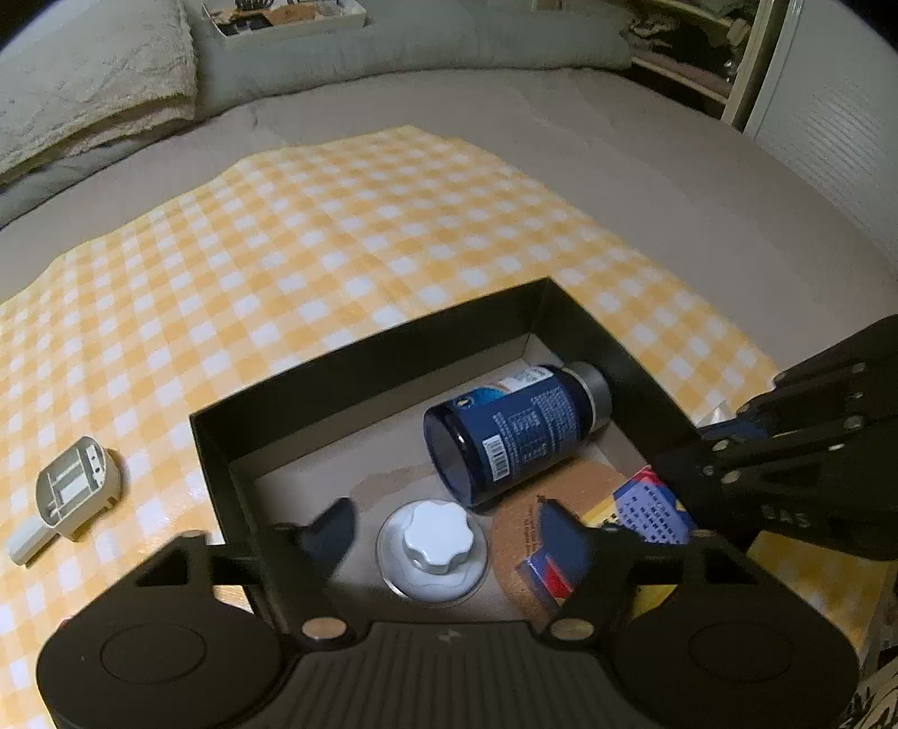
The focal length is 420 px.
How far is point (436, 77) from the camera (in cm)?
78.4
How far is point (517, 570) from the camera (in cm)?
20.0
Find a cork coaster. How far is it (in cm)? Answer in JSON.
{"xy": [567, 488], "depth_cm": 23.2}
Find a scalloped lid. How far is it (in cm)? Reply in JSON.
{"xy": [431, 541], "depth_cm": 17.3}
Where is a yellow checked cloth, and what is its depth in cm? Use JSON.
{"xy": [337, 225], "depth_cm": 36.4}
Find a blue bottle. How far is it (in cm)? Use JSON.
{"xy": [517, 432], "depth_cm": 19.8}
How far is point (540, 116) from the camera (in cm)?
66.1
